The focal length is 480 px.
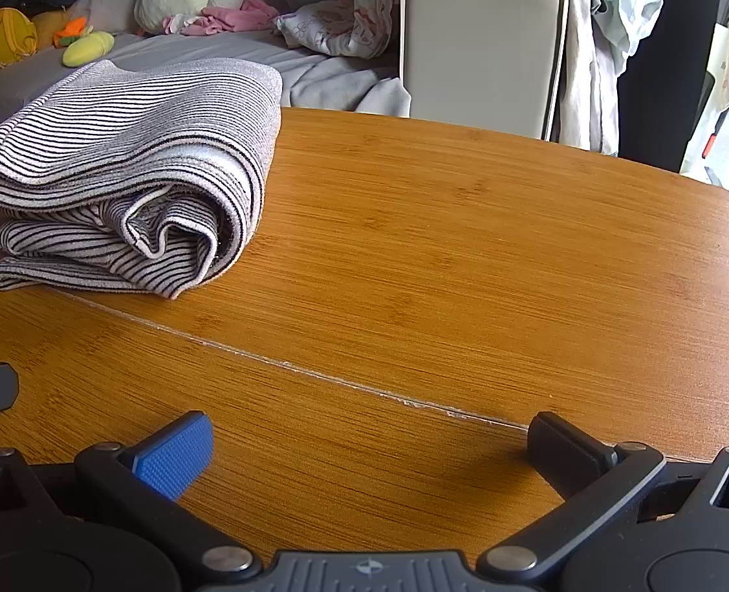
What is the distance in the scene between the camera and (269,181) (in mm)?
293

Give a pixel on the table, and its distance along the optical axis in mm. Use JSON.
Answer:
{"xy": [494, 265], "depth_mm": 226}

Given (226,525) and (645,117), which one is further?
(645,117)

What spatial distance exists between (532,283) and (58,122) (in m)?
0.252

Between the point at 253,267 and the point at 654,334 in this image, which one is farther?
the point at 253,267

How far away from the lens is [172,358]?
0.182m

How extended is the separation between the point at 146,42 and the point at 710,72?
166.2cm

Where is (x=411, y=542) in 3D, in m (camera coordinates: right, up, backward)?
(0.013, -0.072, -0.127)

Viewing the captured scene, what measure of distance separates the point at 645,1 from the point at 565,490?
98.4 centimetres

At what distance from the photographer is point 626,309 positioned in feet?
0.663

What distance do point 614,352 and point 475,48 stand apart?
1.933 feet

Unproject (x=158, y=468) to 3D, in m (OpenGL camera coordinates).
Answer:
(-0.046, -0.039, -0.097)

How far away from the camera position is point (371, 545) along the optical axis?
12.7cm

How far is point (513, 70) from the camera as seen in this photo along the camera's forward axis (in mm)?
624

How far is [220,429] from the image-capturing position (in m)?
0.157

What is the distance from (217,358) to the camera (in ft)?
0.598

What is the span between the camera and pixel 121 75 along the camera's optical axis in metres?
0.267

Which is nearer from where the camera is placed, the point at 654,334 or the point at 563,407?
the point at 563,407
